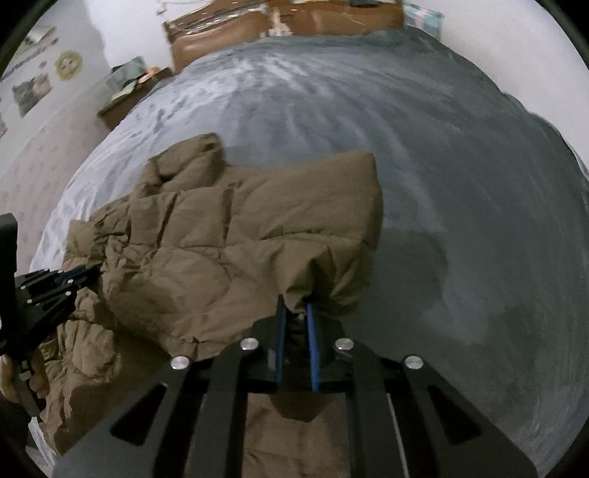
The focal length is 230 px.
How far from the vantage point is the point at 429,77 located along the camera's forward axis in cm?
49.0

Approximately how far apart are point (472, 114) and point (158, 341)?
0.698 m

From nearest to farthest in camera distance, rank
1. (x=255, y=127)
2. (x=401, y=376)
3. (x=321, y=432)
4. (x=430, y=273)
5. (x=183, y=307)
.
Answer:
(x=401, y=376) < (x=321, y=432) < (x=183, y=307) < (x=430, y=273) < (x=255, y=127)

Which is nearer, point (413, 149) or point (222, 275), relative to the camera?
point (222, 275)

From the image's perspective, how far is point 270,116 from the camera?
0.450m

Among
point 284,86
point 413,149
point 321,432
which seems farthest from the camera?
point 284,86

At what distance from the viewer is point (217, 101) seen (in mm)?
593

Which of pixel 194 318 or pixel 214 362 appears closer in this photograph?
pixel 214 362

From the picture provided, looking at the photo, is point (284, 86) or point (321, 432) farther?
point (284, 86)

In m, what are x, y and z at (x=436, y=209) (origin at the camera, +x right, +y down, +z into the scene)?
(0.176, -0.041, 0.250)

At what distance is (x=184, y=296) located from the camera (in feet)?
0.550

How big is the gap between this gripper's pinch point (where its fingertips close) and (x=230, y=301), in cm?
6.0

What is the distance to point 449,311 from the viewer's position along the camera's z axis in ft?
0.602

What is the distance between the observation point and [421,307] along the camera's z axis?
0.643 ft

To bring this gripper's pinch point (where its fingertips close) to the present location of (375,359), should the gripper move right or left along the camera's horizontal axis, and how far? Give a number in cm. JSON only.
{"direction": "right", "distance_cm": 2.5}

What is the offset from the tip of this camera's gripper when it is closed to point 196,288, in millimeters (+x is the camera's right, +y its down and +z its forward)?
(-83, 1, 41)

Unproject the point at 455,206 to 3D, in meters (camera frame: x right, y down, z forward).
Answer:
(0.207, -0.047, 0.245)

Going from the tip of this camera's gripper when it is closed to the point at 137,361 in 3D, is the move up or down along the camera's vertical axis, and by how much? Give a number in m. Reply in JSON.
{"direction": "down", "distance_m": 0.078}

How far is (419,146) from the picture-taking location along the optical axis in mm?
317

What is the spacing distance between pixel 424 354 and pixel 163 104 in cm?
117.1

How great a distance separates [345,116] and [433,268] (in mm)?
338

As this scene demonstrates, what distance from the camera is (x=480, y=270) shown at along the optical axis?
0.635 ft

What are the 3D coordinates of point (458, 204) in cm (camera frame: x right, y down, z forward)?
(21.3, -4.9, 24.6)

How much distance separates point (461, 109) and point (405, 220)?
16.07 inches

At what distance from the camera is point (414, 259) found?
225 mm

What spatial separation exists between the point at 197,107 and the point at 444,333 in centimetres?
83.3

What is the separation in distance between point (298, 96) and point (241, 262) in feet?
1.657
